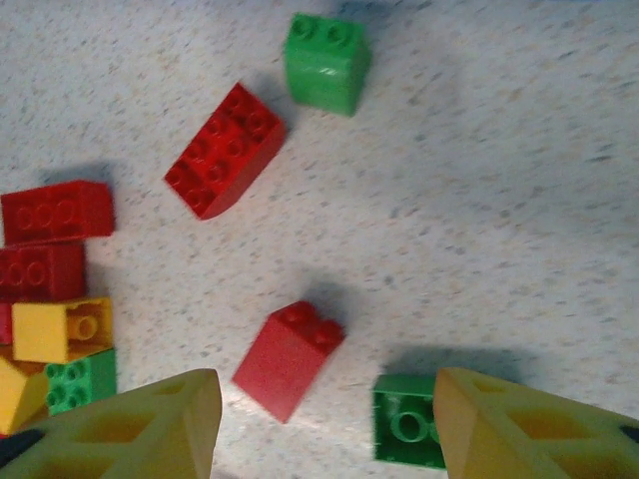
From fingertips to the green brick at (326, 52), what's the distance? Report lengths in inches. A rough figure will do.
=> approximately 5 in
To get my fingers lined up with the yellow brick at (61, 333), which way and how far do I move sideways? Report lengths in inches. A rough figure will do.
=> 6 in left
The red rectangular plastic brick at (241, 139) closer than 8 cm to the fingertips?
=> no
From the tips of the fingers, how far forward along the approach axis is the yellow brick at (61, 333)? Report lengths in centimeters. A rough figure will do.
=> approximately 9 cm
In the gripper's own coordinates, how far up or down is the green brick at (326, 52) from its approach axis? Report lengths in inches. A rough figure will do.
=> 3 in up
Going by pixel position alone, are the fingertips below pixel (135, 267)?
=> yes
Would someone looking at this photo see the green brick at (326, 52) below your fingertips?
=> no
